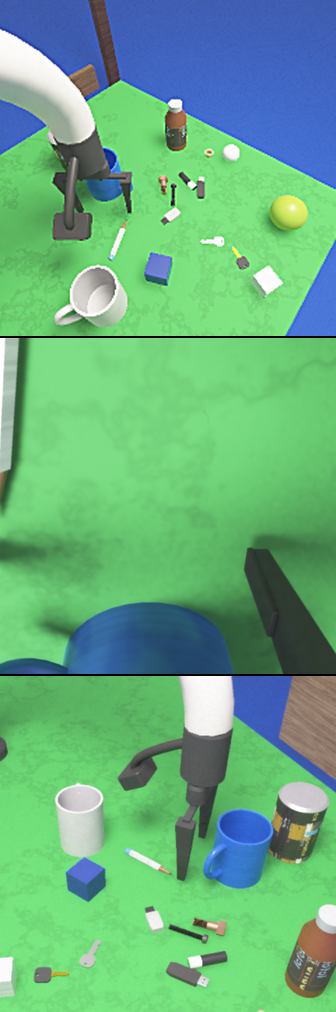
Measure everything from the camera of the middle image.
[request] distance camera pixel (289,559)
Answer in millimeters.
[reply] Roughly 157 millimeters.
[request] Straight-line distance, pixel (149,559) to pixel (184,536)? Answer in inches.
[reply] About 0.7 inches, straight-line.
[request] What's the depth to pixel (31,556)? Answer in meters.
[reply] Looks like 0.146 meters.
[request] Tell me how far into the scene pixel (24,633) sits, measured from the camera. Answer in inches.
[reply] Maybe 6.6 inches.
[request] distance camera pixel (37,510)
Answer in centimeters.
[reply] Looks like 13.6 centimeters.
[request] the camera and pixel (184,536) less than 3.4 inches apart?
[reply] No.
